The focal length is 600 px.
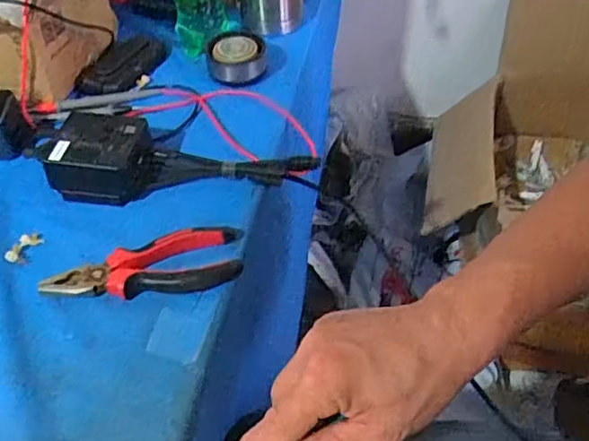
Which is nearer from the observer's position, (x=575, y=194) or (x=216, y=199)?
(x=575, y=194)

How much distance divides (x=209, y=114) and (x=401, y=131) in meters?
0.60

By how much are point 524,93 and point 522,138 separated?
0.293 feet

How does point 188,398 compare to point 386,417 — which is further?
point 188,398

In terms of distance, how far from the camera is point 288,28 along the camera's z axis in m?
0.76

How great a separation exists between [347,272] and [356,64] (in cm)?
38.4

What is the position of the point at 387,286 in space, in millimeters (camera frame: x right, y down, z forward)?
(175, 124, 1138)

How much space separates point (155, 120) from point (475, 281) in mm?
396

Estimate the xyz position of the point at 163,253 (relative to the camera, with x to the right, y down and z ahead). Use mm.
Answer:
(-110, 28, 508)

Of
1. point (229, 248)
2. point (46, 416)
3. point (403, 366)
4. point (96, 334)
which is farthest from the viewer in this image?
point (229, 248)

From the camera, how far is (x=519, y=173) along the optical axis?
3.425ft

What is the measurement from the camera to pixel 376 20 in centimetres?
104.9

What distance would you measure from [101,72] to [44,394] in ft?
1.24

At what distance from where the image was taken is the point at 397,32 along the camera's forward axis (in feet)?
3.60

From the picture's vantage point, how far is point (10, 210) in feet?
1.79

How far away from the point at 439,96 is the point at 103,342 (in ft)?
2.82

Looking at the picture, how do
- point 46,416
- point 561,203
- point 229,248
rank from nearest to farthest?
point 561,203
point 46,416
point 229,248

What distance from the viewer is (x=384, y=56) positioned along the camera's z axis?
1115 millimetres

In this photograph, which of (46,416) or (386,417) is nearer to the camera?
(386,417)

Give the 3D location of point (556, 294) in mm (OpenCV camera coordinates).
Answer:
(151, 43, 348)

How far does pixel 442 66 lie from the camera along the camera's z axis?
1.08 m

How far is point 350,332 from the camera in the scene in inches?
13.13

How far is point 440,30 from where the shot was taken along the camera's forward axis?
1004 mm
